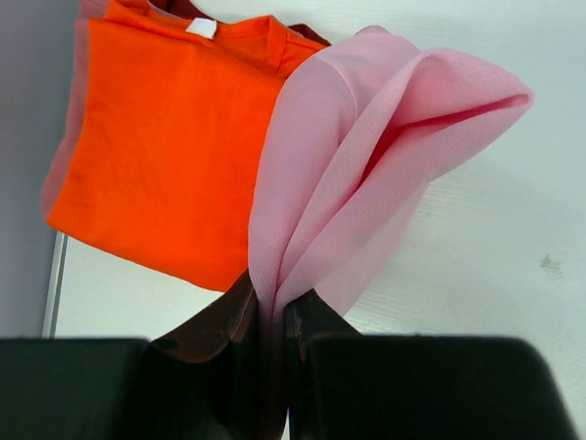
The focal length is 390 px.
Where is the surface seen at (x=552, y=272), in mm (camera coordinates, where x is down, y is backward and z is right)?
(46, -334, 228)

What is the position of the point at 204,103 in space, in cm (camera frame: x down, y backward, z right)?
(-9.0, -30.0, -6.9)

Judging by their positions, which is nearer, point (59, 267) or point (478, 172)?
point (478, 172)

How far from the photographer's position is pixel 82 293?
0.430 metres

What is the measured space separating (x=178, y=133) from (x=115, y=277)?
0.200 m

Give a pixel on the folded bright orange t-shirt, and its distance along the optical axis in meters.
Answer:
(169, 143), 0.314 meters

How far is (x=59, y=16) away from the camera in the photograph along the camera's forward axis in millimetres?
418

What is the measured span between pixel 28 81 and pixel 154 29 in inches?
7.62

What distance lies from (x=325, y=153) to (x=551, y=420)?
4.84 inches

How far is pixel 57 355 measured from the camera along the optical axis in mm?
33

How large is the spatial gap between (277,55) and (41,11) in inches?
11.12

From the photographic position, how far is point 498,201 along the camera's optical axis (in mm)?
338

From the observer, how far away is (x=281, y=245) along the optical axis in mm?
127

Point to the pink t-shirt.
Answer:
(355, 172)

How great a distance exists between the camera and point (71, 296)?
0.433m

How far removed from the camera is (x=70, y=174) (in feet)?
1.120

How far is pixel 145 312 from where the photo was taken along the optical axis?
1.363ft

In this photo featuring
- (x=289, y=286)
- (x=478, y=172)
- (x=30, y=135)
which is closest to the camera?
(x=289, y=286)

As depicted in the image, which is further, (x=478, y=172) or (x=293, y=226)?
(x=478, y=172)
